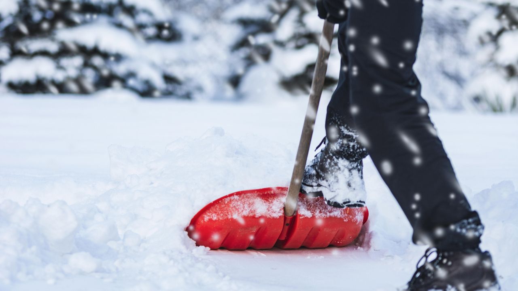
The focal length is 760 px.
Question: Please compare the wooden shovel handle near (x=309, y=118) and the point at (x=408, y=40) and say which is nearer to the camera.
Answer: Closer: the point at (x=408, y=40)

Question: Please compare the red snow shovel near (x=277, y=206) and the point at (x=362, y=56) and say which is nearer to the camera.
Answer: Closer: the point at (x=362, y=56)

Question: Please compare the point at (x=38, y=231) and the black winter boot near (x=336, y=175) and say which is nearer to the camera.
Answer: Closer: the point at (x=38, y=231)

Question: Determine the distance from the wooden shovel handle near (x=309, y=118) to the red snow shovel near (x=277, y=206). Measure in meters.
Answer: Just about 0.288 m.

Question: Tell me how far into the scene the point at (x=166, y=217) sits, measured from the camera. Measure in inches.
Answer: Around 83.9 in.

